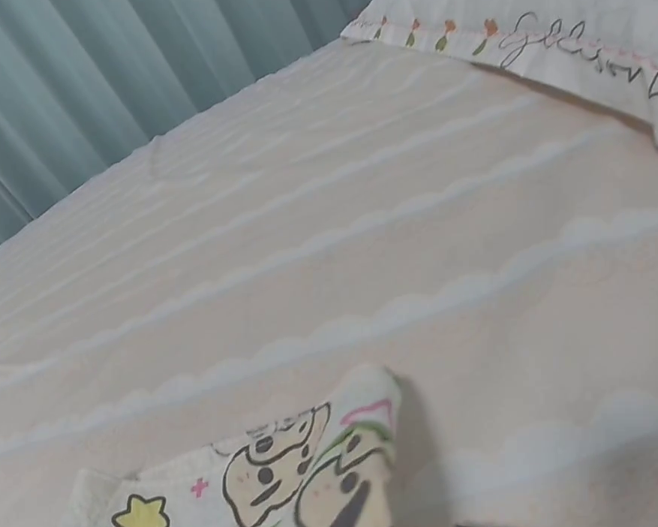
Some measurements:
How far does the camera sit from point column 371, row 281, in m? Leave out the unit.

0.187

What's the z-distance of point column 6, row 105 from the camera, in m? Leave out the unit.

1.000

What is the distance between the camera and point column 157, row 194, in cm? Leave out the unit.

47.5

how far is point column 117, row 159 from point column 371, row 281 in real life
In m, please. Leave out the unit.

1.297

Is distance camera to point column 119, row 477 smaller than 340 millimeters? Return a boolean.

true

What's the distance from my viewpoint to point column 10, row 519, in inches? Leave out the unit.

5.4

